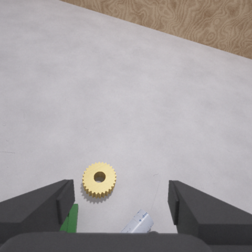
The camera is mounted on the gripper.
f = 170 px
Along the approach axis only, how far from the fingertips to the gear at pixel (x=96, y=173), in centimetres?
That'd be 8.5 cm.
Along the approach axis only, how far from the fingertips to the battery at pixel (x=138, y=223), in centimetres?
That'd be 4.3 cm.
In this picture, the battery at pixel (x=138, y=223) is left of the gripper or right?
Right, I think.
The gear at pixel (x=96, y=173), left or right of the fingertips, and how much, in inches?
About 1.5 in to the left.
